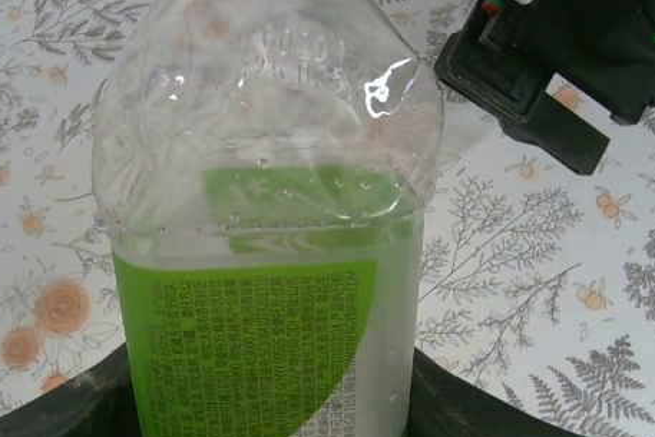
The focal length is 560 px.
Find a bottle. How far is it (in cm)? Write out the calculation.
Pixel: (267, 136)
Edge pixels: (115, 262), (419, 262)
Size in pixels = 419 − 115 = 304 px
Real size ≈ 4.6 cm
Depth = focal length × real size ÷ size in pixels = 560 × 4.6 ÷ 304 = 8.5 cm
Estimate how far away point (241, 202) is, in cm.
7.7
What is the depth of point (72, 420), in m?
0.079
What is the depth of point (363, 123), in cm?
7.9
